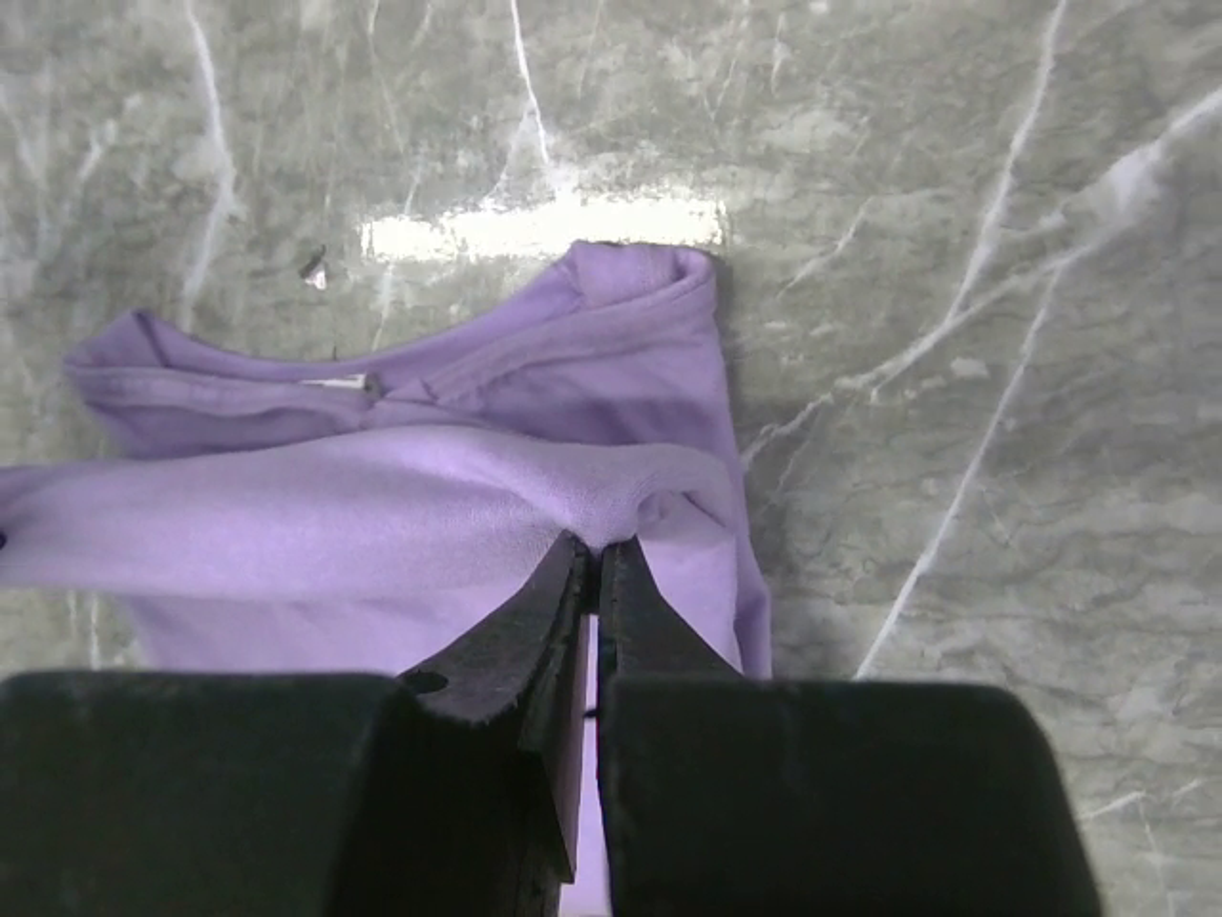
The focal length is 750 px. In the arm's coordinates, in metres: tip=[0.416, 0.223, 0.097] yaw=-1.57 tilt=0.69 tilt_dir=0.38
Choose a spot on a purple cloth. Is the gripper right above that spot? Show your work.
Purple cloth: pixel (291, 524)
Going straight down, the gripper lands at: (691, 454)
Offset right in the image ≈ -0.093 m
Offset up in the image ≈ -0.011 m
Image right, in the arm's axes = (cos(yaw), sin(yaw)) = (cos(-1.57), sin(-1.57)) = (0.001, -1.000)
Image up, in the arm's axes = (-sin(yaw), cos(yaw)) = (1.000, 0.001)
Move = offset right × image right + offset up × image up = -0.093 × (0.001, -1.000) + (-0.011) × (1.000, 0.001) = (-0.011, 0.093) m
Goal = tip + move = (0.416, 0.223) + (-0.011, 0.093) = (0.405, 0.316) m
Length of the move = √((-0.011)² + 0.093²) = 0.094 m
Lined up (within 0.02 m)? 0.094 ≥ 0.02, so no
